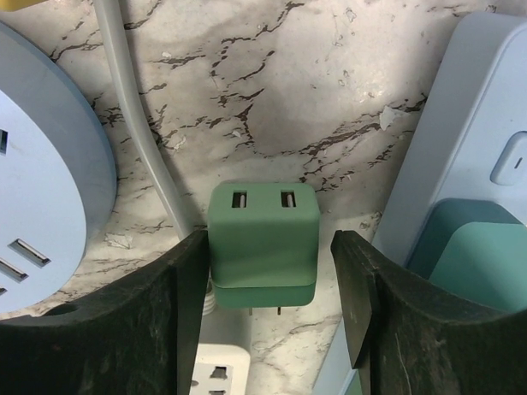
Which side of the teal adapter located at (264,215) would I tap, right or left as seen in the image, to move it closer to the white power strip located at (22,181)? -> right
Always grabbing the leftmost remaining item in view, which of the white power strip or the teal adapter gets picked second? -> the teal adapter
